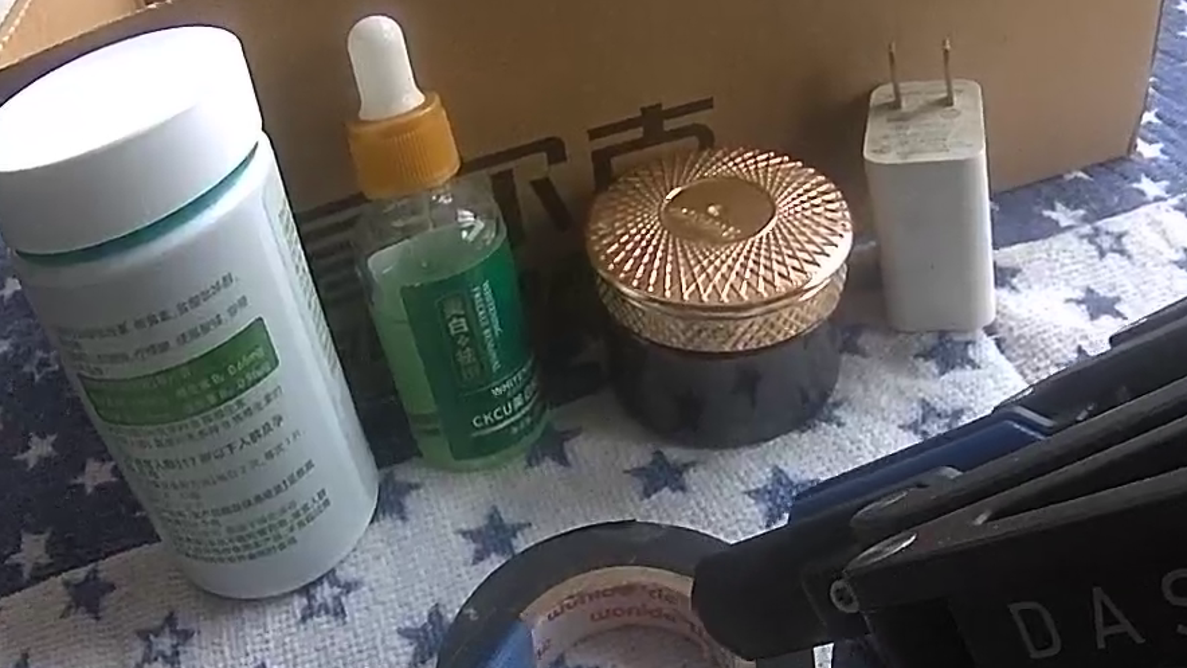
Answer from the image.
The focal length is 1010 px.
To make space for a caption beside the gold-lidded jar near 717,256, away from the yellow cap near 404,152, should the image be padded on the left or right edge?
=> right
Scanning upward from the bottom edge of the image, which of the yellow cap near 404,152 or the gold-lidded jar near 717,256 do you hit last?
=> the yellow cap
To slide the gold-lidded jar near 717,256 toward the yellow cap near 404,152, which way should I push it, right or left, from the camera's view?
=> left
